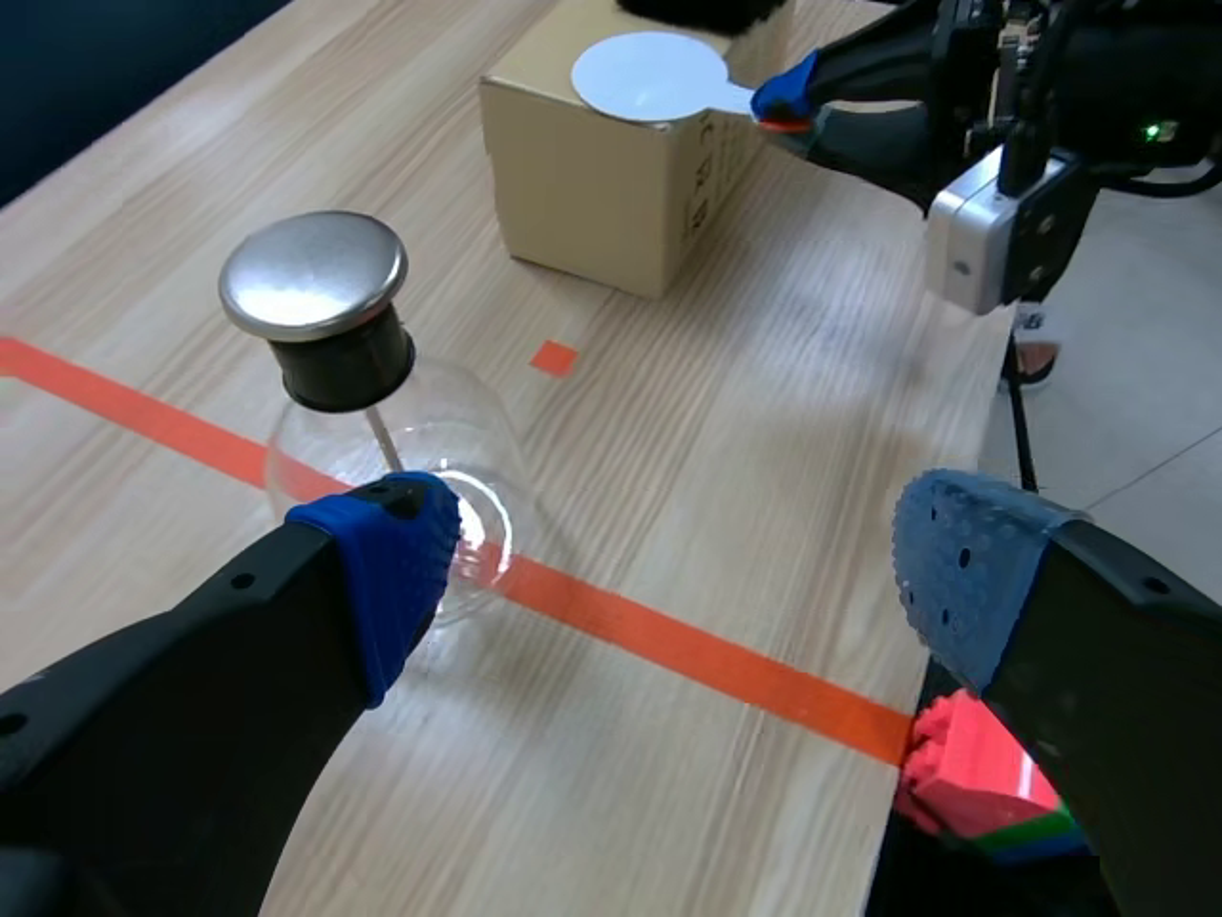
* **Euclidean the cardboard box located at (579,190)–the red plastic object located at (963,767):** 29.0 cm
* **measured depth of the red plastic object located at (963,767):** 23.0 cm
